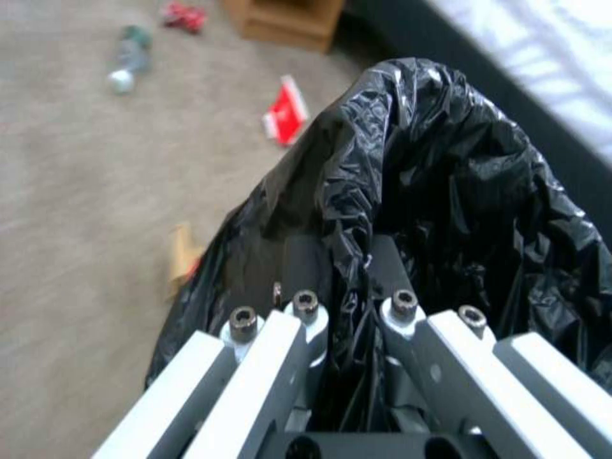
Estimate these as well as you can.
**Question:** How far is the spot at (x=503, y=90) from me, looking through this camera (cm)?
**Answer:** 86.0 cm

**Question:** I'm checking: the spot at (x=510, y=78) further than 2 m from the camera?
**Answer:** nope

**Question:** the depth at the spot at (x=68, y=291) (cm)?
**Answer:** 45.6 cm

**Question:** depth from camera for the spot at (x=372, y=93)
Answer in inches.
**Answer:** 6.1 in

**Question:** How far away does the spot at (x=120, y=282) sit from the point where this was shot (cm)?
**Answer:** 49.4 cm

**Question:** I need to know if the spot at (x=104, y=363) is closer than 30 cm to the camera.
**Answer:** nope

